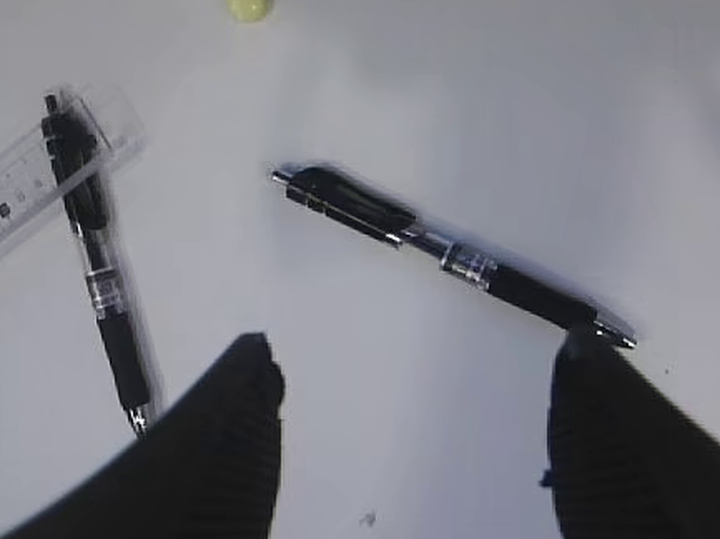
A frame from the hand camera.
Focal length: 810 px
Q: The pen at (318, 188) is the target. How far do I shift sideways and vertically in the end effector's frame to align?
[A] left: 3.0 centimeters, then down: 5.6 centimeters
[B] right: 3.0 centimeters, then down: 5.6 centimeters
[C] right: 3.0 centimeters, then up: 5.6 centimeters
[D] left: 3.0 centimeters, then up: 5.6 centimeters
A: [A] left: 3.0 centimeters, then down: 5.6 centimeters
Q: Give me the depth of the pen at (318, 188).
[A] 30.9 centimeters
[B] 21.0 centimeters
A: [A] 30.9 centimeters
